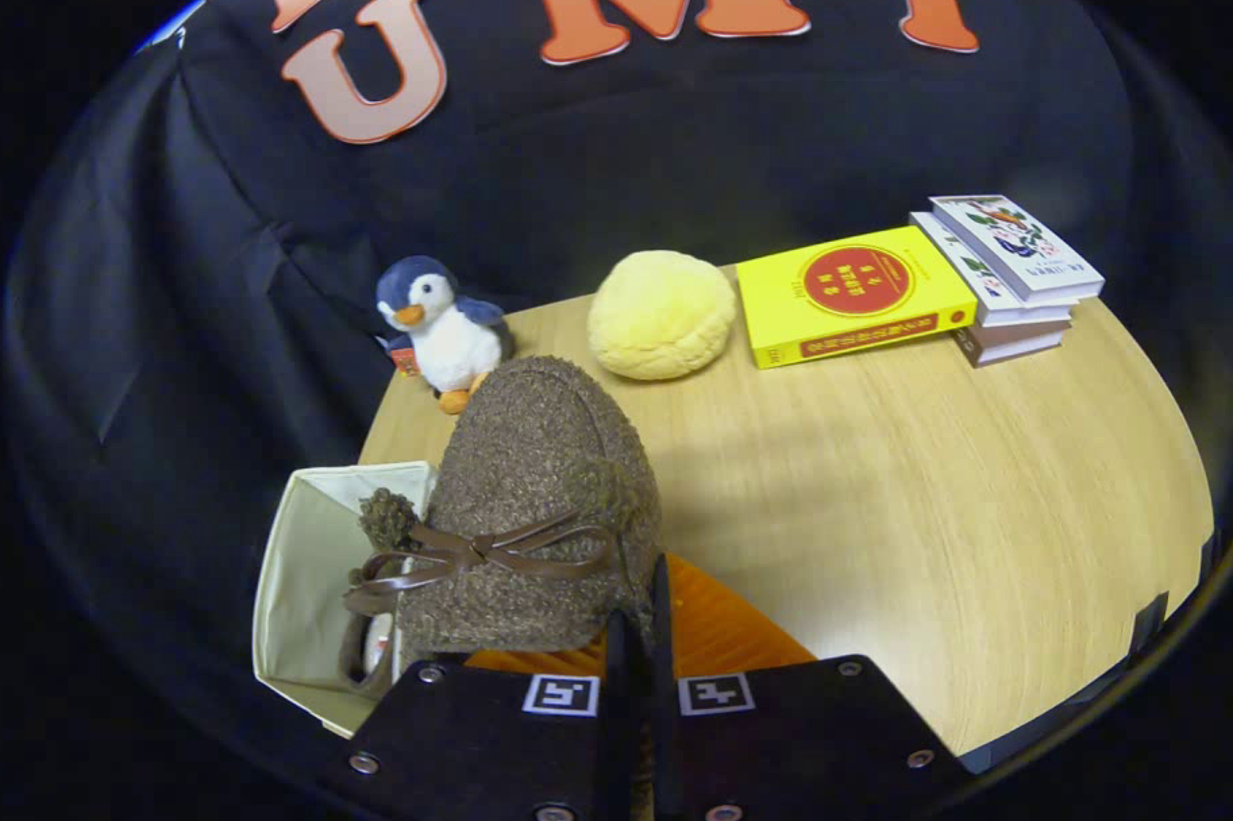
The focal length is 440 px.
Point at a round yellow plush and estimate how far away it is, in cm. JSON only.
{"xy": [662, 316], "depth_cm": 44.9}
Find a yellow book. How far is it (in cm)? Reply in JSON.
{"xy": [852, 296], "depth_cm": 46.3}
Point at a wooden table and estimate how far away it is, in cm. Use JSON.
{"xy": [952, 484], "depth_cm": 33.2}
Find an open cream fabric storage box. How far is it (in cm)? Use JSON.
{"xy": [305, 578], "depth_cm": 27.9}
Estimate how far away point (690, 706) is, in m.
0.057
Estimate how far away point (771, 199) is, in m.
0.591
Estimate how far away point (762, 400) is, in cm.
46.5
